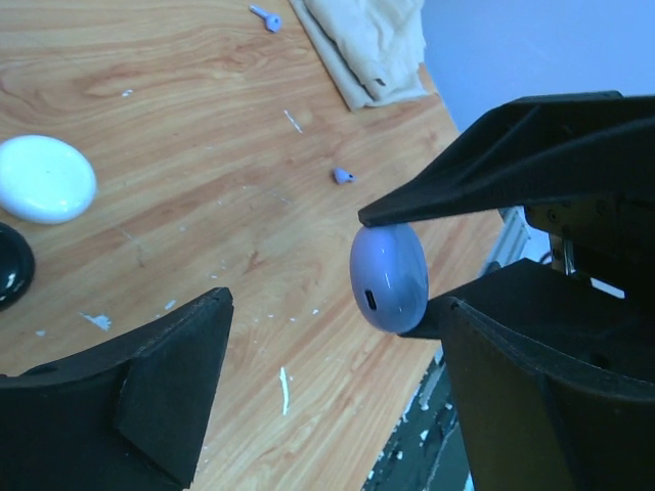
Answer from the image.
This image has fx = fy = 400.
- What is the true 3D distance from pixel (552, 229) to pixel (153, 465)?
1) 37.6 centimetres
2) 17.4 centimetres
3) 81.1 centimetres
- 2) 17.4 centimetres
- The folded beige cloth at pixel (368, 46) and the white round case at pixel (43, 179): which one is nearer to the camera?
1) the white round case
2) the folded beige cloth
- 1) the white round case
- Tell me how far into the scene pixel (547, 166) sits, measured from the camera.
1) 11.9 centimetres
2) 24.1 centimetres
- 1) 11.9 centimetres
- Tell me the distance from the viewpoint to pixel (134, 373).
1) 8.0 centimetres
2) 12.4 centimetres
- 1) 8.0 centimetres
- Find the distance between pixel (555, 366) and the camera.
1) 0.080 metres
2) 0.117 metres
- 1) 0.080 metres
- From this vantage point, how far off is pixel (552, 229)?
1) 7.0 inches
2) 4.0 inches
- 1) 7.0 inches
